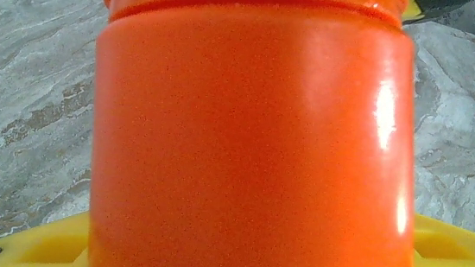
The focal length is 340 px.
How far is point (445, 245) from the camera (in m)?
0.065
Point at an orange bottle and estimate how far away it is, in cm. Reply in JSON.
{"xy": [251, 159], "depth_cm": 4.4}
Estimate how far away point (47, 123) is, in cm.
35.6
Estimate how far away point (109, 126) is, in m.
0.051
